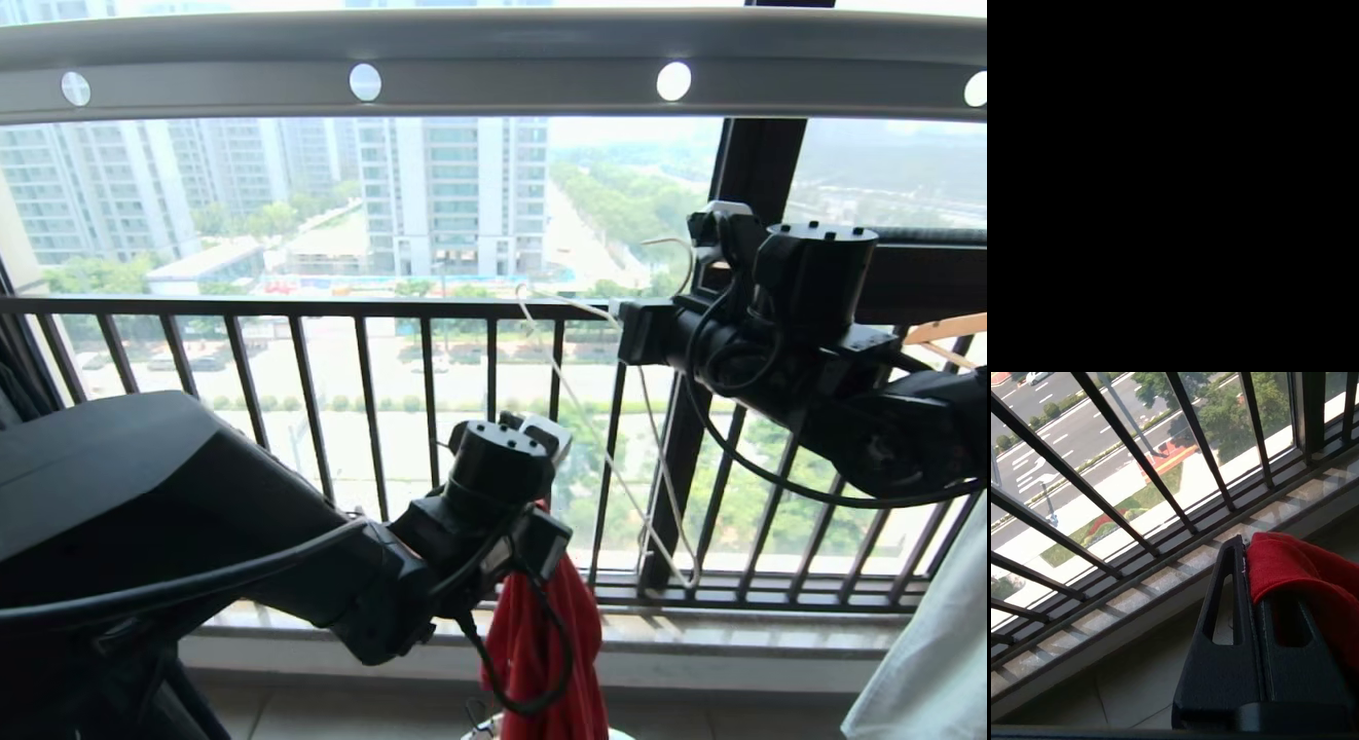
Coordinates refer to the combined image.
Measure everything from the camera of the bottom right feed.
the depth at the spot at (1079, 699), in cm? The camera sees the spot at (1079, 699) at a depth of 126.3cm.
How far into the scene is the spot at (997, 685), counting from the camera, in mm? In camera coordinates, the spot at (997, 685) has a depth of 1104mm.
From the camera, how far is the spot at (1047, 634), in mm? In camera coordinates, the spot at (1047, 634) has a depth of 1080mm.
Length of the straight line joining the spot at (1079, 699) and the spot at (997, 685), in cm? The spot at (997, 685) lies at a distance from the spot at (1079, 699) of about 28.8cm.
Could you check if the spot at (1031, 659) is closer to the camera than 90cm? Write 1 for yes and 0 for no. 0
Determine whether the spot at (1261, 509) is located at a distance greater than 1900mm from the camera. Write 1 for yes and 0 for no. 0
